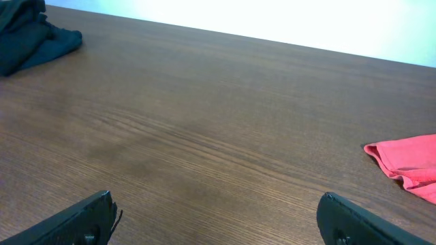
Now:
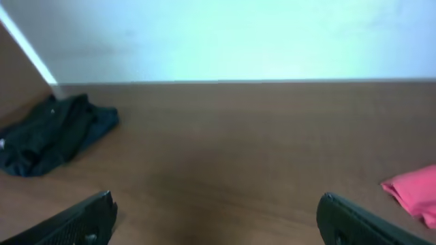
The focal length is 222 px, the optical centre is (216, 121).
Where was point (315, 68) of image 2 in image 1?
[312, 32]
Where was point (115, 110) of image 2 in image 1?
[79, 34]
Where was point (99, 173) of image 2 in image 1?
[45, 94]
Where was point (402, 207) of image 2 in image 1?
[381, 169]
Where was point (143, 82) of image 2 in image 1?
[119, 15]
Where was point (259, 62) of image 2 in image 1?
[255, 14]
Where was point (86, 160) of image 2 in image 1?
[31, 78]
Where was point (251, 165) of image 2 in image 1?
[230, 110]
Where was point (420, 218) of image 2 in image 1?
[398, 181]
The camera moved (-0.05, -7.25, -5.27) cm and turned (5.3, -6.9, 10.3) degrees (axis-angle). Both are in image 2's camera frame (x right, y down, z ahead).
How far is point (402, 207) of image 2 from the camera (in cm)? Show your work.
Match in image 1: (381, 169)
Lens distortion: small
With the camera's turn undone = (381, 169) rotated by (-5.3, 6.9, -10.3) degrees = (440, 160)
Disparity in y = 160 - 207 = -47 px
Pixels from centre = 160 - 121 = 39 px
Depth = (focal length * move down - pixels from centre * move ahead) / disparity = (222 * (-7.25) - 39 * (-5.27)) / (-47) = (-1609.5 - (-205.53)) / (-47) = -1403.97 / (-47) = 29.9 cm
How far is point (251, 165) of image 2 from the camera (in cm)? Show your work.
Match in image 1: (230, 110)
Lens distortion: small
With the camera's turn undone = (230, 110) rotated by (-5.3, 6.9, -10.3) degrees = (257, 126)
Disparity in y = 126 - 165 = -39 px
Pixels from centre = 126 - 121 = 5 px
Depth = (focal length * move down - pixels from centre * move ahead) / disparity = (222 * (-7.25) - 5 * (-5.27)) / (-39) = (-1609.5 - (-26.35)) / (-39) = -1583.15 / (-39) = 40.6 cm
